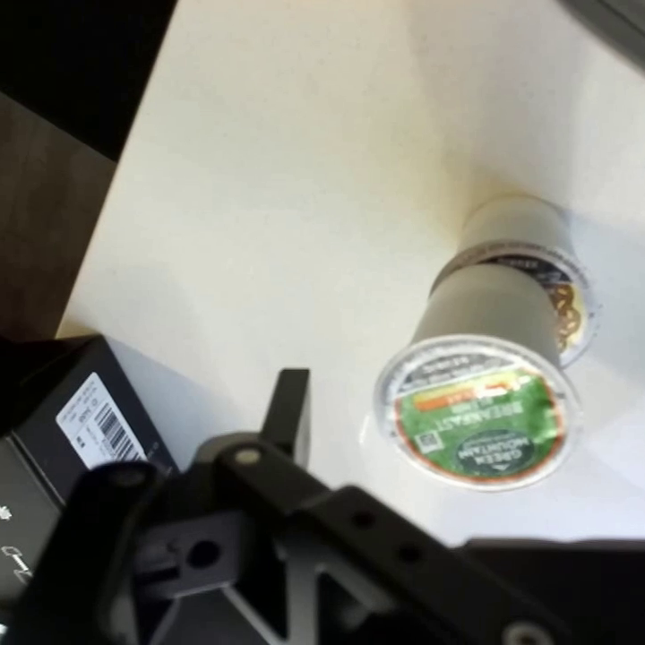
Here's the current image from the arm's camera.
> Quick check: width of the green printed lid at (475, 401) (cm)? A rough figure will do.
5 centimeters
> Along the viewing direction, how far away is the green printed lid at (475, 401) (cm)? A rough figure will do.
15 centimeters
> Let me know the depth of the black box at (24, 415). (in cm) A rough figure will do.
25 centimeters
